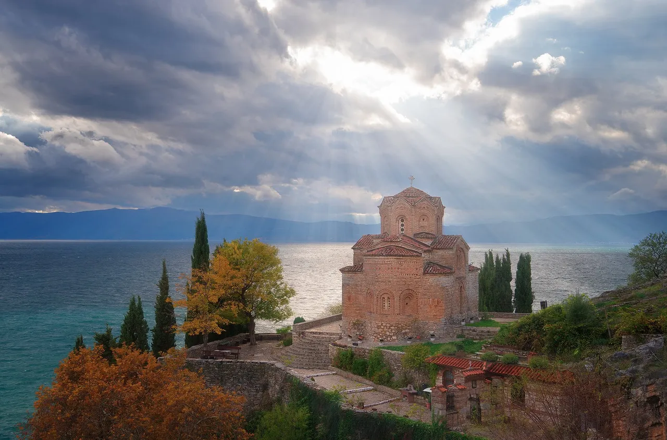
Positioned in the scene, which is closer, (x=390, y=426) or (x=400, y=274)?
(x=390, y=426)

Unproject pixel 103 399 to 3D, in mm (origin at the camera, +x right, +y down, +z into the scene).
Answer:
(-7903, 6140, 16219)

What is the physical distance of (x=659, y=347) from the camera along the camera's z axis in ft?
46.3

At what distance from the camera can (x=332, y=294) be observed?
258 ft

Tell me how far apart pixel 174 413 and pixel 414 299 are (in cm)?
1473

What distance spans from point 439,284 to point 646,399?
1431cm

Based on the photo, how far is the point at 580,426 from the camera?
12266 mm

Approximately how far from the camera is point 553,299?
6875 centimetres

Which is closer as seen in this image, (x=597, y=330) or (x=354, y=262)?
(x=597, y=330)

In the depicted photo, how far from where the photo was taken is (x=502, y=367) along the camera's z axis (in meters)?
17.8

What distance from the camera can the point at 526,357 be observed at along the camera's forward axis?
1941 centimetres

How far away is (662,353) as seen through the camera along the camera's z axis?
13.7m

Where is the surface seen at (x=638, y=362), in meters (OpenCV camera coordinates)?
(8.92, 4.17, 13.83)

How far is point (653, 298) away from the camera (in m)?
21.2

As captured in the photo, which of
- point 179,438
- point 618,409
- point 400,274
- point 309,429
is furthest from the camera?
point 400,274

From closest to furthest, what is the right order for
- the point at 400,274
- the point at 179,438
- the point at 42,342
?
the point at 179,438 → the point at 400,274 → the point at 42,342

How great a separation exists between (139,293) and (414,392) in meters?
66.5

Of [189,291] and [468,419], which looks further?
[189,291]

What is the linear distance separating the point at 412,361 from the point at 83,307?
55.7 m

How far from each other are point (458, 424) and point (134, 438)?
11.0m

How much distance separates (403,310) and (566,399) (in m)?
14.1

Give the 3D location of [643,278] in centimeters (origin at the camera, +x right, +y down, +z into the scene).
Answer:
(2442, 464, 3722)

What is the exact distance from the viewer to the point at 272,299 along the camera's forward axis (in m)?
31.3
